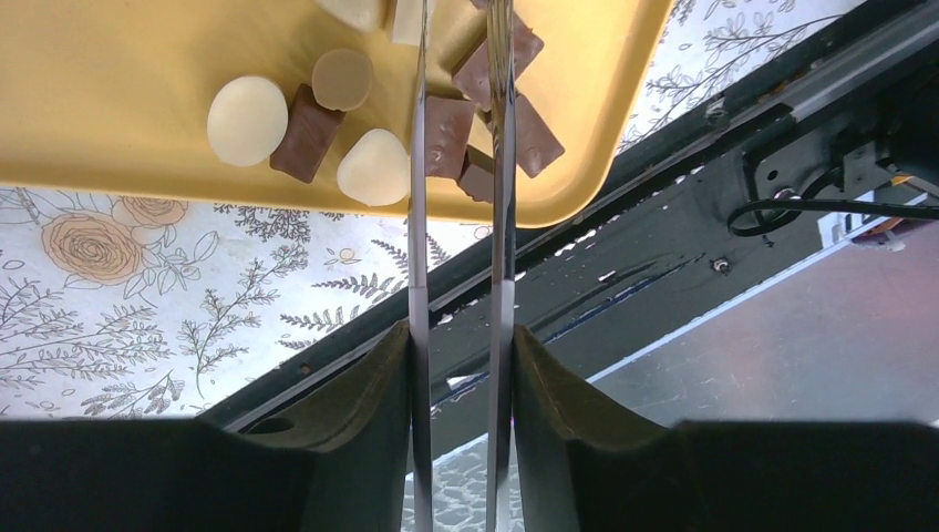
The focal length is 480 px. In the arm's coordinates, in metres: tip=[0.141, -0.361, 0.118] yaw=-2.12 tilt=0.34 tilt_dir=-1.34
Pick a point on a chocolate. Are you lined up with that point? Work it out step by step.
Chocolate: pixel (315, 122)
Spot straight below the gripper: (465, 331)
Gap right in the image ≈ -0.040 m
Gap up in the image ≈ 0.038 m
Image right, in the arm's axes = (cos(yaw), sin(yaw)) = (cos(-2.12), sin(-2.12)) = (-0.522, -0.853)
Image up, in the arm's axes = (-sin(yaw), cos(yaw)) = (0.853, -0.522)
Move = gap right × image right + gap up × image up = -0.040 × (-0.522, -0.853) + 0.038 × (0.853, -0.522) = (0.053, 0.014) m
New position = tip + move = (0.141, -0.361) + (0.053, 0.014) = (0.194, -0.347) m
Length of the move = √(0.053² + 0.014²) = 0.055 m
Lined up (within 0.02 m)? 0.055 ≥ 0.02, so no
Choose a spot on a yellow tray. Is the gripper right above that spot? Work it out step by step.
Yellow tray: pixel (119, 65)
Spot straight below the gripper: (465, 331)
Gap right in the image ≈ -0.108 m
Gap up in the image ≈ 0.059 m
Image right, in the arm's axes = (cos(yaw), sin(yaw)) = (cos(-2.12), sin(-2.12)) = (-0.522, -0.853)
Image up, in the arm's axes = (-sin(yaw), cos(yaw)) = (0.853, -0.522)
Move = gap right × image right + gap up × image up = -0.108 × (-0.522, -0.853) + 0.059 × (0.853, -0.522) = (0.107, 0.061) m
New position = tip + move = (0.141, -0.361) + (0.107, 0.061) = (0.248, -0.300) m
Length of the move = √(0.107² + 0.061²) = 0.123 m
Lined up (within 0.02 m)? 0.123 ≥ 0.02, so no
